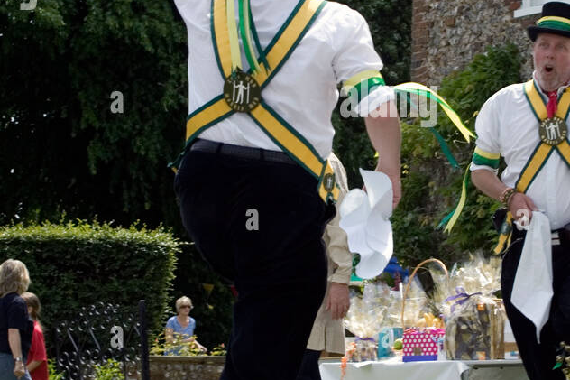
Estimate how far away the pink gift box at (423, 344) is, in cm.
1118.0
